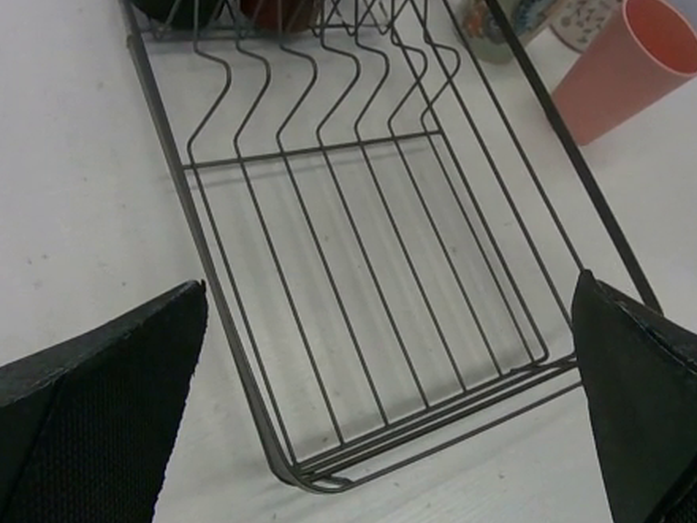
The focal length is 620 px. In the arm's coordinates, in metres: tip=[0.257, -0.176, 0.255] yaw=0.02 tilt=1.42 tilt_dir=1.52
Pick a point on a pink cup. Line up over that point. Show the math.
Pink cup: pixel (628, 68)
Going straight down, the gripper lands at: (219, 483)
Error right in the image: about 0.256 m
Error up in the image: about 0.315 m
Image right, in the arm's axes = (cos(yaw), sin(yaw)) = (cos(0.02), sin(0.02)) = (1.000, 0.020)
Image up, in the arm's axes = (-sin(yaw), cos(yaw)) = (-0.020, 1.000)
Move = error right * image right + error up * image up = 0.256 * (1.000, 0.020) + 0.315 * (-0.020, 1.000) = (0.250, 0.320) m
Goal = tip + move = (0.257, -0.176) + (0.250, 0.320) = (0.507, 0.144) m
Distance to move = sqrt(0.250^2 + 0.320^2) = 0.406 m
Already lined up (within 0.02 m)? 0.406 >= 0.02, so no
